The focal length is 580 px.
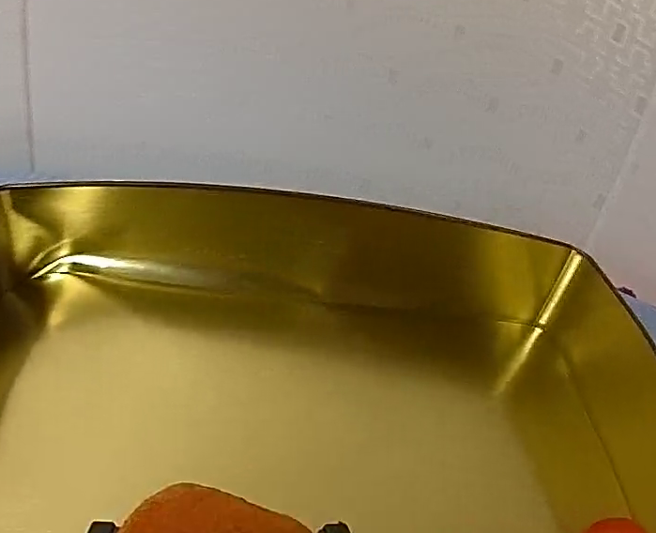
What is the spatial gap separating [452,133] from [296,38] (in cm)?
10.9

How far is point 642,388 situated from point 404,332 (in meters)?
0.11

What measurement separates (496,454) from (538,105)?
8.68 inches

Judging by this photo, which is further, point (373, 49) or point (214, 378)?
point (373, 49)

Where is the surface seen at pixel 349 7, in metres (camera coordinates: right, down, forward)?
(0.018, -0.149, 0.308)

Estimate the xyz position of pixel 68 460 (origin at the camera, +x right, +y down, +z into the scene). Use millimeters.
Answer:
(-83, 61, 165)

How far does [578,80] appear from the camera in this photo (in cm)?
32.1

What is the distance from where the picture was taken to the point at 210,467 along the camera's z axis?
6.95 inches

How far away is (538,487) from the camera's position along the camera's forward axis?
0.667 ft

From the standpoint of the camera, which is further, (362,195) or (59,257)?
(362,195)

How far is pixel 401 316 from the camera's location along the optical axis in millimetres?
268

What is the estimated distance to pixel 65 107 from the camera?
0.34 meters

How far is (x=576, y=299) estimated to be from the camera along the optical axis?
0.864ft

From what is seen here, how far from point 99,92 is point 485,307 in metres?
0.26

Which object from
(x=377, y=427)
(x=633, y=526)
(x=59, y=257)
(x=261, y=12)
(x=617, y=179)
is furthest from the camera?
(x=617, y=179)

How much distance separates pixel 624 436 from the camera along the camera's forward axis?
21.7 cm

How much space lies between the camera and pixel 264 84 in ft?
1.10
